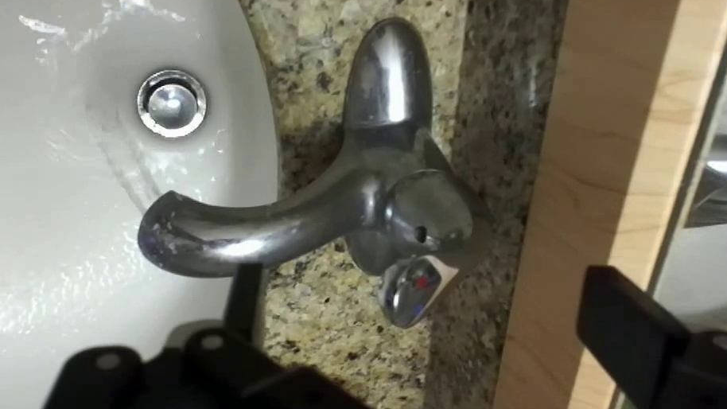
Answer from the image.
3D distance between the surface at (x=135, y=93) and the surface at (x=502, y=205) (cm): 28.1
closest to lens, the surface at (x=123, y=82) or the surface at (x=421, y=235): surface at (x=421, y=235)
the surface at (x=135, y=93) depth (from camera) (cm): 42.9
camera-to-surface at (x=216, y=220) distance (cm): 25.6
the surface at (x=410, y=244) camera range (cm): 26.6
